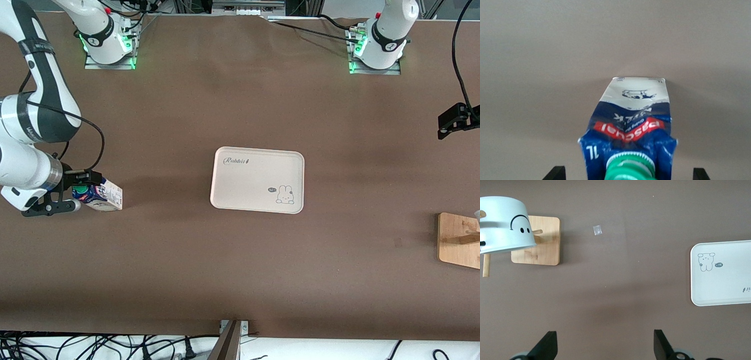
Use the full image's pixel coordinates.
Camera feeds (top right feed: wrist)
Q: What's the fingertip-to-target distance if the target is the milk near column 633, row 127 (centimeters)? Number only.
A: 3.6
